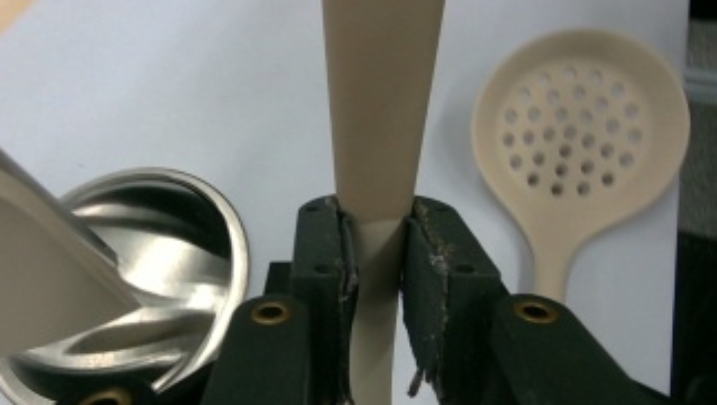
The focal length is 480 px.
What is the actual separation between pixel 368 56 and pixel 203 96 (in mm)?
282

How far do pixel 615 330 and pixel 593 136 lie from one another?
3.83 inches

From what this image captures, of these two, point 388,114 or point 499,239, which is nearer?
point 388,114

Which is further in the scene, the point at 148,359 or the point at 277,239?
the point at 277,239

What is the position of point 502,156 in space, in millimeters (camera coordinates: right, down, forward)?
(77, -24, 263)

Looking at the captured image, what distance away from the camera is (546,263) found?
0.24 meters

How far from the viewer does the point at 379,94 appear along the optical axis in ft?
0.24

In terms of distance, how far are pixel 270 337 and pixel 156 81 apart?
0.32 metres

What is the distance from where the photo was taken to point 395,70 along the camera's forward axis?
7.1cm

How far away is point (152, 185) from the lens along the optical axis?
0.28m

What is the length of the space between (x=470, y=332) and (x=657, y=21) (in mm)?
349

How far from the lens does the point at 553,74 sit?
0.26m

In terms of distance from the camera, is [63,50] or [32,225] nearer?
[32,225]

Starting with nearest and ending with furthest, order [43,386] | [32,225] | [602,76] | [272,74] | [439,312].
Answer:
[439,312] < [32,225] < [43,386] < [602,76] < [272,74]

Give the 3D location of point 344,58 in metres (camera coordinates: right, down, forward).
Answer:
(-0.002, -0.021, 0.070)

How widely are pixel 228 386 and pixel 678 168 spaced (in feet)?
0.84

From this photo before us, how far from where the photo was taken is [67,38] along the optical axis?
369 mm

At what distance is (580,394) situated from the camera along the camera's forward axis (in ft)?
0.17

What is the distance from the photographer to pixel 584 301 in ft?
0.77

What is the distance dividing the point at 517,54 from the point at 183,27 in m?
0.25

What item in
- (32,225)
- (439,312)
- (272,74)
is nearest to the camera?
(439,312)

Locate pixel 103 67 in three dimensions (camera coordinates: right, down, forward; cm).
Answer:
(-19.0, -10.1, 34.8)

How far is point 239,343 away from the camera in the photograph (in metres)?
0.06
